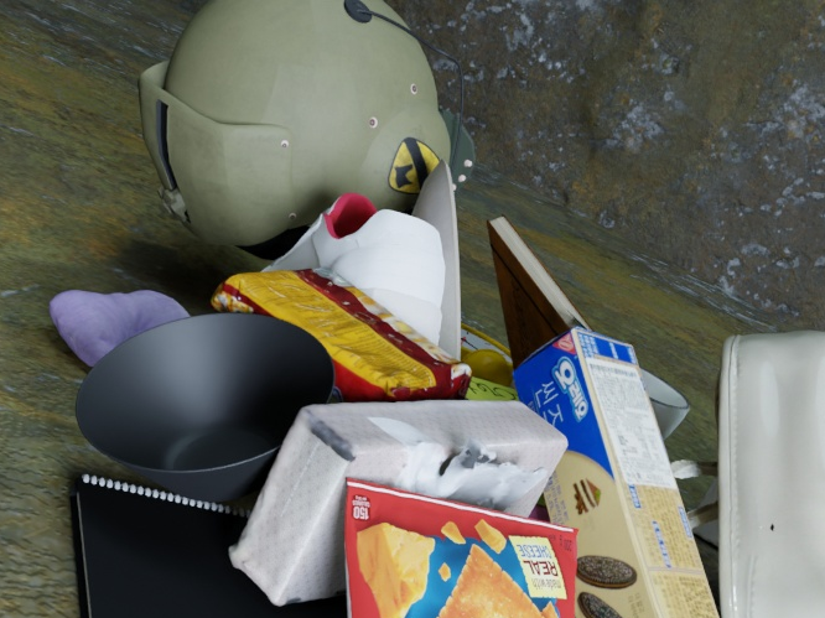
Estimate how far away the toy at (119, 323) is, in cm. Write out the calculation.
Edge pixels: (70, 349), (170, 296)
Physical span ≈ 7.3 cm
Span in pixels = √((170 - 70)² + (349 - 296)²) = 113 px
Focal length ≈ 1140 px
Depth = focal length · physical span / span in pixels = 1140 · 7.3 / 113 = 73.6 cm
